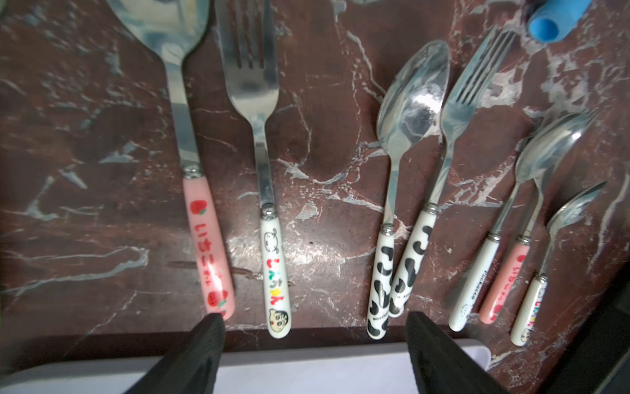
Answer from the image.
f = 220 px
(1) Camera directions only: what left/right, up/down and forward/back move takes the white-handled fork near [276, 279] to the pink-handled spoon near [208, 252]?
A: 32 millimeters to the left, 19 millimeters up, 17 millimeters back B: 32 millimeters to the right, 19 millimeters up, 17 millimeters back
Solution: A
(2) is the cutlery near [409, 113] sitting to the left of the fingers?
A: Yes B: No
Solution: B
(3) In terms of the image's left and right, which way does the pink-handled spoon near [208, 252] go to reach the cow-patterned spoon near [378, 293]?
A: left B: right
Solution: B
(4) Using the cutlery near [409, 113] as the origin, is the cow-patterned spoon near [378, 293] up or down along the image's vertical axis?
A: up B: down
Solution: B
